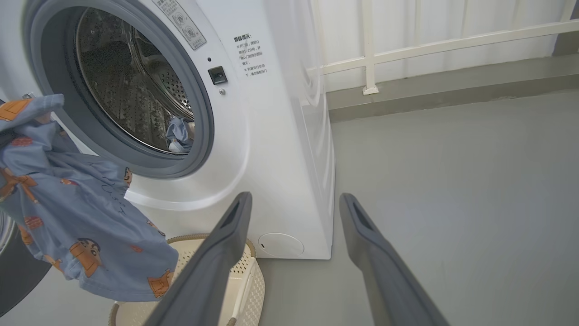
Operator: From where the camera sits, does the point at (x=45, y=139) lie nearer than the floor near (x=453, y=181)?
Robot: Yes
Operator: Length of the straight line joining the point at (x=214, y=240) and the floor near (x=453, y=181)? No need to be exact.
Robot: Approx. 660 mm
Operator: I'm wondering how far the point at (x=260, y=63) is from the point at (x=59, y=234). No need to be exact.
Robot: Approx. 288 mm
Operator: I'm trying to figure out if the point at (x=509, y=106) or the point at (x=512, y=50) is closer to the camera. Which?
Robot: The point at (x=509, y=106)
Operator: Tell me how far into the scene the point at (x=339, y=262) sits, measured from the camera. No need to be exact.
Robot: Approx. 478 mm
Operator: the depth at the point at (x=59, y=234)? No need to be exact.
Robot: Approx. 225 mm
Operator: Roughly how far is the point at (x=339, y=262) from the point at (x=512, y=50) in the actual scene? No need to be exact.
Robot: Approx. 1109 mm
